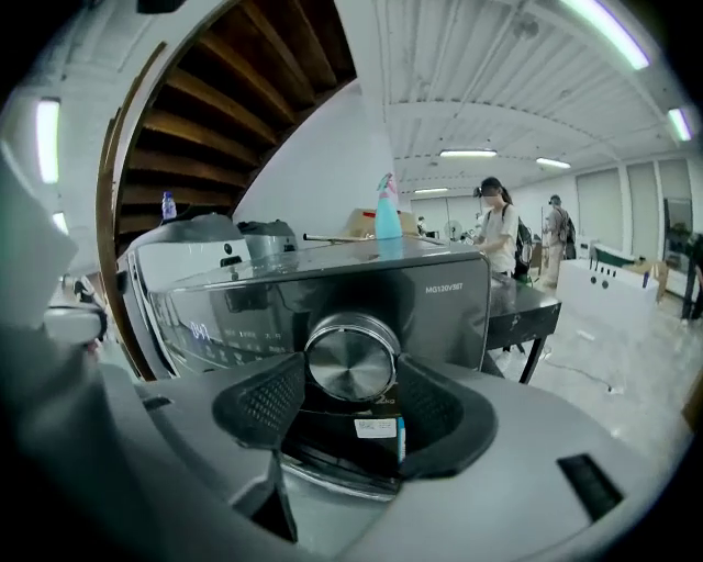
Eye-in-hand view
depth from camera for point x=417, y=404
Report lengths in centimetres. 6.7
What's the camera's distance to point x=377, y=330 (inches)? 3.7
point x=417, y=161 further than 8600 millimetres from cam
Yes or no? No
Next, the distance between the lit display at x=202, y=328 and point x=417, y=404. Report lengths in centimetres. 21.5
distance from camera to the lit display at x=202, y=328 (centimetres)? 14.5
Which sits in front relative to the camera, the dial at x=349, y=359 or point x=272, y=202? dial at x=349, y=359
